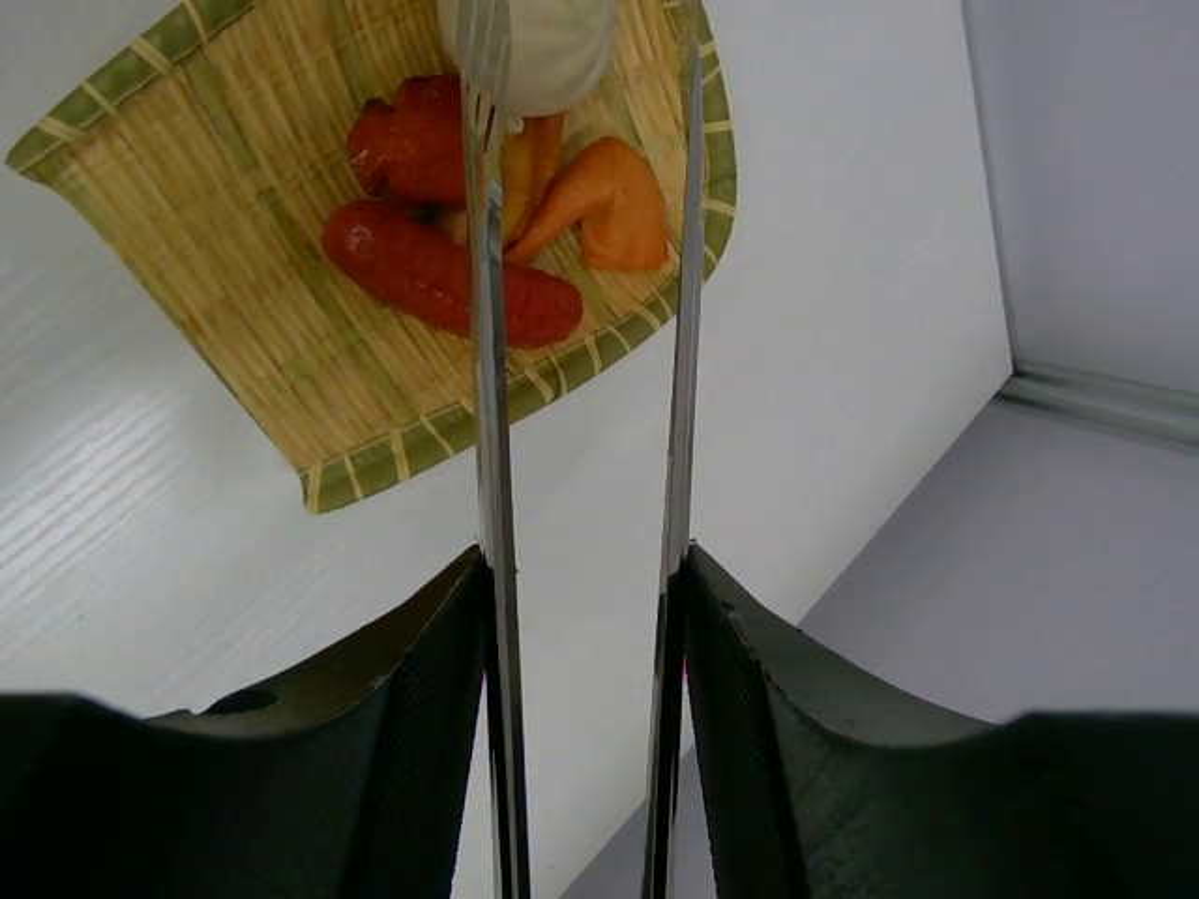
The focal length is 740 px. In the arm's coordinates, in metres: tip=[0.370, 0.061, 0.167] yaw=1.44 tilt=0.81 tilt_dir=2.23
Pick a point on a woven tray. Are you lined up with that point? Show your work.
Woven tray: at (197, 150)
Going straight down, the gripper lands at: (359, 415)
Gap right in the image ≈ -0.038 m
Gap up in the image ≈ 0.081 m
Image right, in the arm's axes = (cos(yaw), sin(yaw)) = (cos(1.44), sin(1.44)) = (0.130, 0.991)
Image up, in the arm's axes = (-sin(yaw), cos(yaw)) = (-0.991, 0.130)
Move = gap right × image right + gap up × image up = -0.038 × (0.130, 0.991) + 0.081 × (-0.991, 0.130) = (-0.085, -0.027) m
New position = tip + move = (0.370, 0.061) + (-0.085, -0.027) = (0.285, 0.034) m
Length of the move = √((-0.085)² + (-0.027)²) = 0.089 m
Lined up (within 0.02 m)? 0.089 ≥ 0.02, so no
